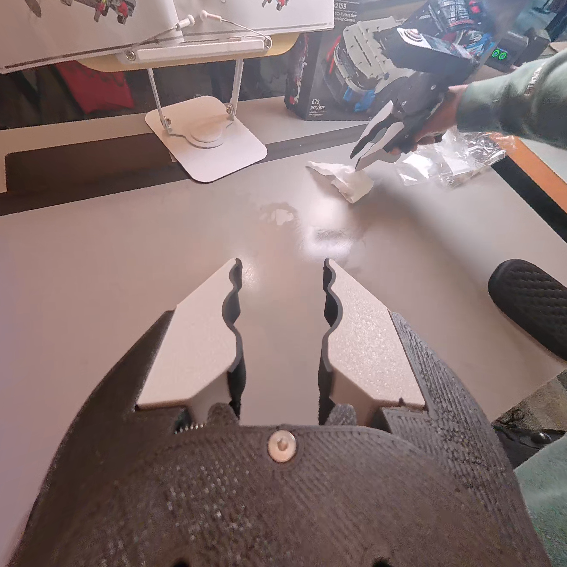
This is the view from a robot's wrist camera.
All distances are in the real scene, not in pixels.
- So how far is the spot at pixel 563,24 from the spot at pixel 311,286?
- Approximately 4.503 metres.
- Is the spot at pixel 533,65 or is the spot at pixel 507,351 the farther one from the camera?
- The spot at pixel 507,351.
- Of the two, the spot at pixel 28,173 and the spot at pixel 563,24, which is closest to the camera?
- The spot at pixel 28,173.
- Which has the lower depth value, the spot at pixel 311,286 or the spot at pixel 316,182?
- The spot at pixel 311,286.
